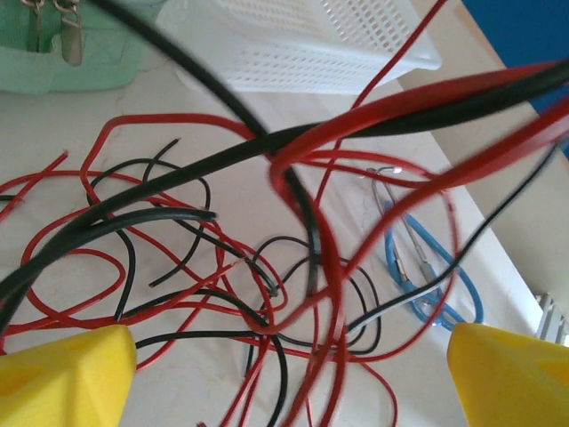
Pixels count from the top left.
> Report the point-to-point distance between the surface at x=308, y=30 and the surface at x=196, y=405. In meters, please. Round it.
0.46
> distance camera the surface at x=197, y=157
In meters, please. Round it.
0.29
> How far is the surface at x=196, y=405 from me, looking through this camera, in meters? Round it.
0.21
> I want to know how far the surface at x=130, y=342 is from the camera. In meters, please. Round it.
0.09
